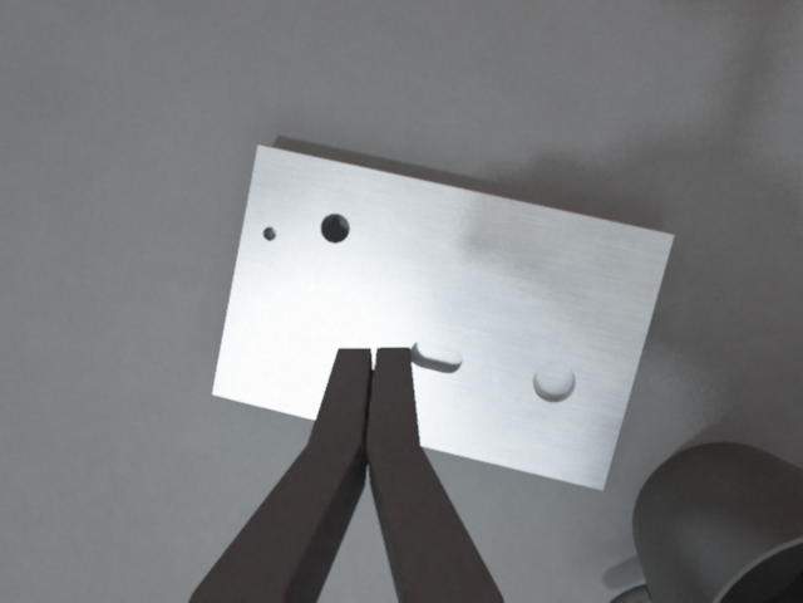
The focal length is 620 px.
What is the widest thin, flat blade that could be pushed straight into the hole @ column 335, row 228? 12mm
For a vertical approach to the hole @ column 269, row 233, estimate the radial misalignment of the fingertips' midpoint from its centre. 67mm
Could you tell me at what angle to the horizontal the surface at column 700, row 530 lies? 86 degrees
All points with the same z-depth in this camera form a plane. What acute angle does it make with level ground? 9 degrees
